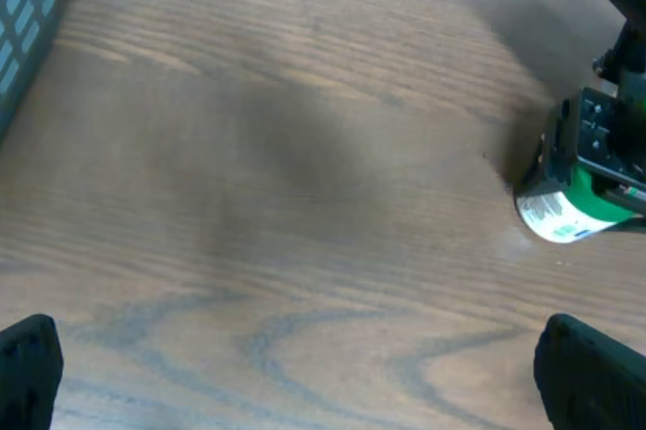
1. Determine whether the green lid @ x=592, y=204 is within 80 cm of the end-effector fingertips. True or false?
True.
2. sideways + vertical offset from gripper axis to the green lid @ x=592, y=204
Right by 20.4 cm, then down by 10.6 cm.
